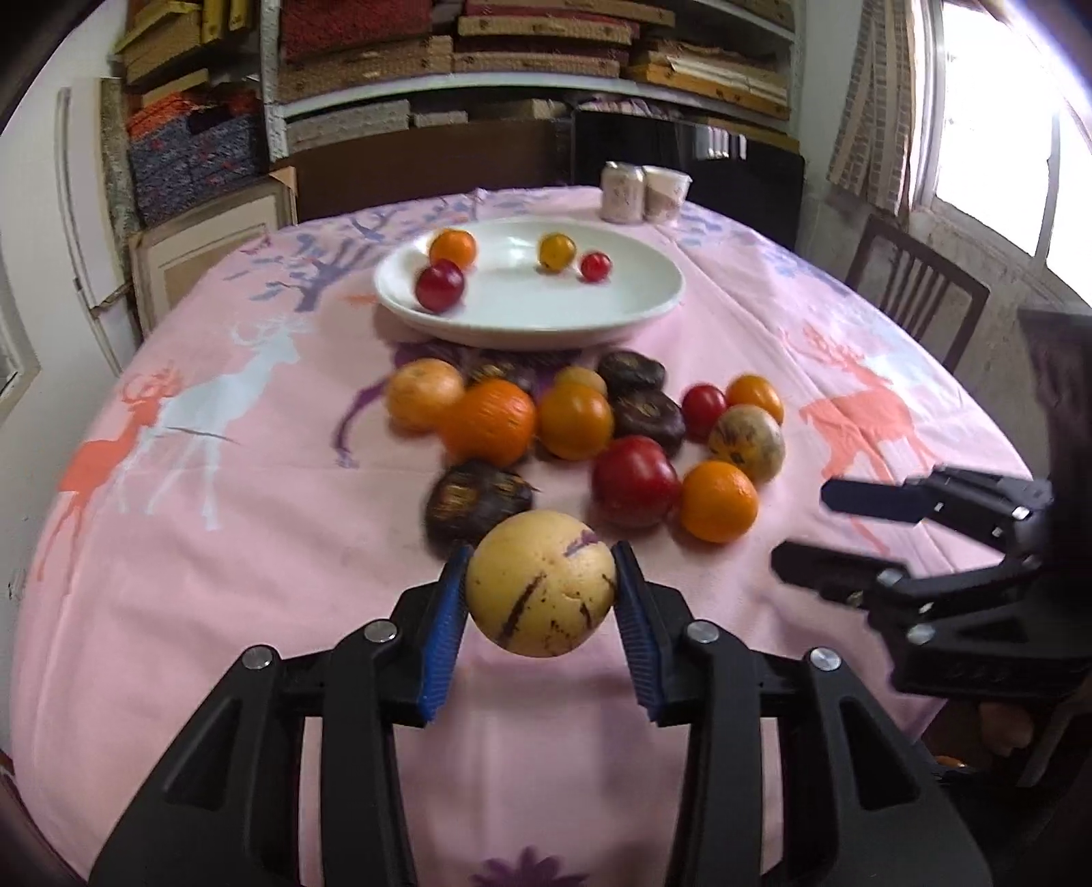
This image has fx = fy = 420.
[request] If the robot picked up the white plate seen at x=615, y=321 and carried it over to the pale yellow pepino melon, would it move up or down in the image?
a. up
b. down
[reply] b
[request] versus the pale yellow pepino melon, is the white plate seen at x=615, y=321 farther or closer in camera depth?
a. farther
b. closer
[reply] a
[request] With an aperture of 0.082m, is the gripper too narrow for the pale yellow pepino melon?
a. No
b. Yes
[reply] a
